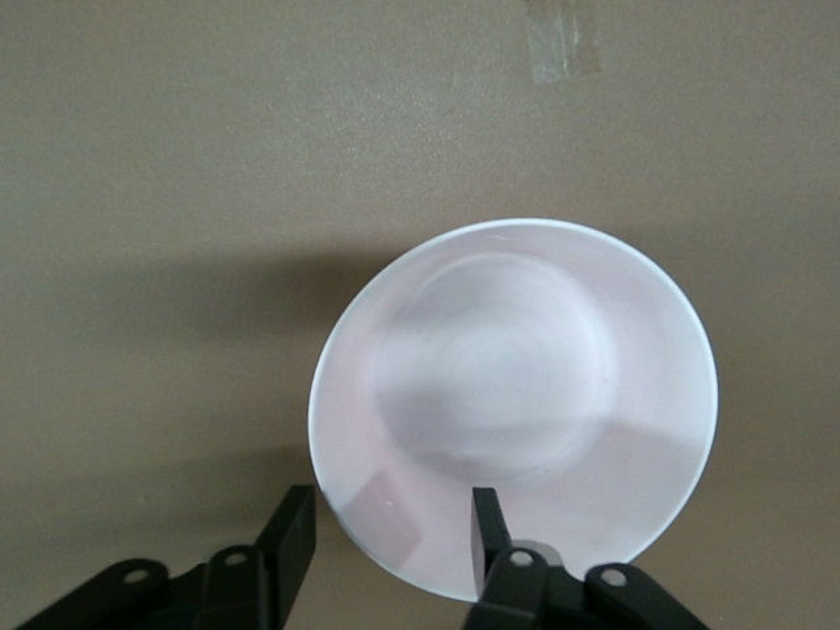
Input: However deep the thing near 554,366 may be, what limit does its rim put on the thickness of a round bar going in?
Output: 5 inches
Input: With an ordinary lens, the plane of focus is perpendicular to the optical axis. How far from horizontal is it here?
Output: 13 degrees
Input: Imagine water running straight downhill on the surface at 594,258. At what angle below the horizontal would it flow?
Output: 72 degrees
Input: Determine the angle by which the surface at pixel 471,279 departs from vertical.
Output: 87 degrees
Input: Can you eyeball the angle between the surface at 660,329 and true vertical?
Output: 21 degrees
